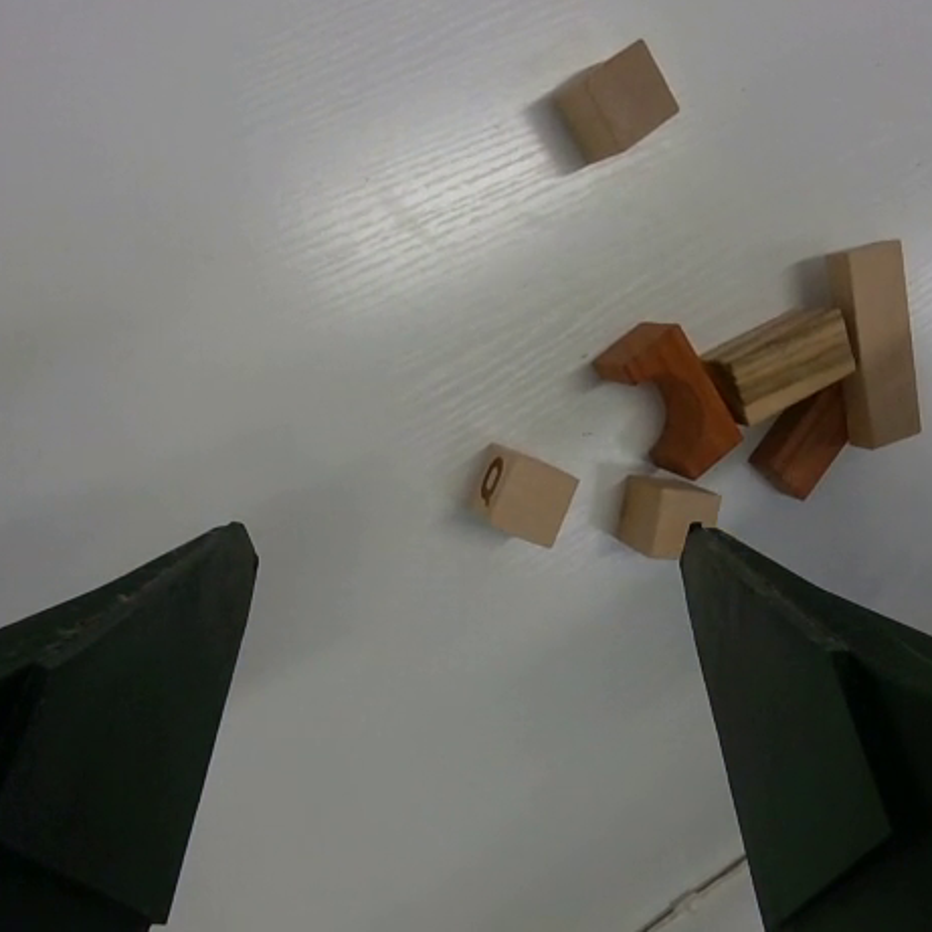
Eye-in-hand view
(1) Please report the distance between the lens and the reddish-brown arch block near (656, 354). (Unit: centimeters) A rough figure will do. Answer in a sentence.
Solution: Looking through the camera, the reddish-brown arch block near (656, 354) is about 31cm away.
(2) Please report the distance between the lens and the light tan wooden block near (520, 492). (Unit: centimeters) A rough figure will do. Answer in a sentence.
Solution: Looking through the camera, the light tan wooden block near (520, 492) is about 30cm away.
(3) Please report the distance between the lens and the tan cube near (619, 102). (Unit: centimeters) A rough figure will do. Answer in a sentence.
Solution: Looking through the camera, the tan cube near (619, 102) is about 29cm away.
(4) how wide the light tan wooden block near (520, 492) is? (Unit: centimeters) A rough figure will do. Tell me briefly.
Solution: The light tan wooden block near (520, 492) is roughly 4cm across.
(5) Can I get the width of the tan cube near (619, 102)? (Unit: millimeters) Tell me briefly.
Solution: The tan cube near (619, 102) measures 39mm across.
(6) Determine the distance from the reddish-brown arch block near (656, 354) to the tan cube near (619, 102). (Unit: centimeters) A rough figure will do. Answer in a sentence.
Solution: The straight-line distance between the reddish-brown arch block near (656, 354) and the tan cube near (619, 102) is 10cm.
